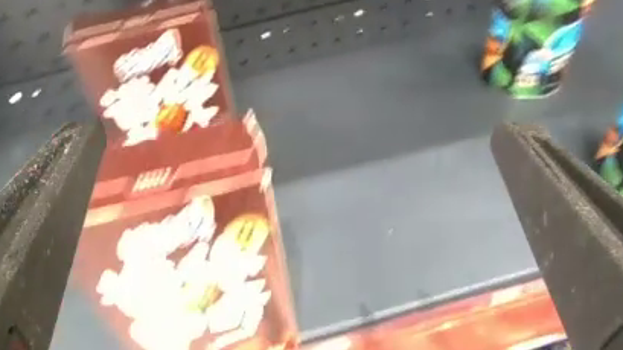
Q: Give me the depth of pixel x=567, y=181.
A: about 4.1 inches
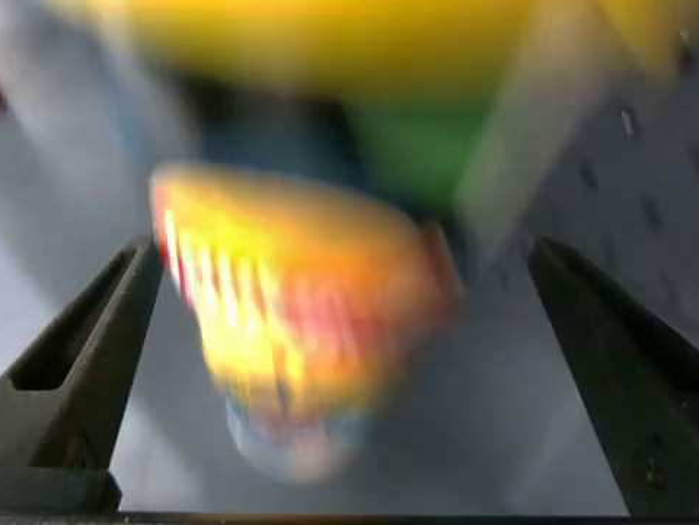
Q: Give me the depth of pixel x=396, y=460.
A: about 9.0 inches
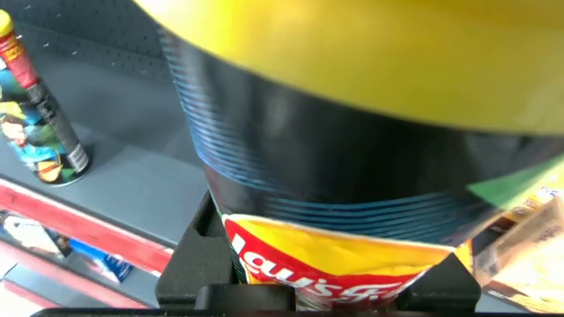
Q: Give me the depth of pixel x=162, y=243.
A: about 14.5 inches
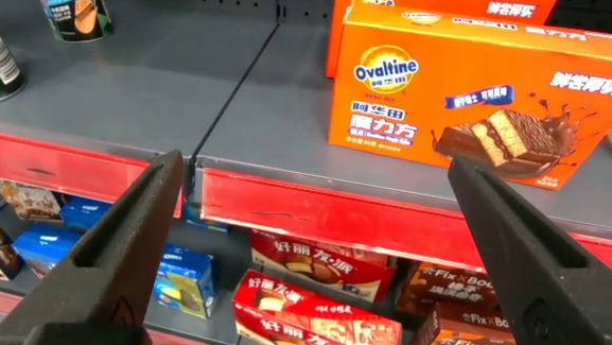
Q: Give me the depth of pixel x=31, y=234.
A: about 21.7 inches
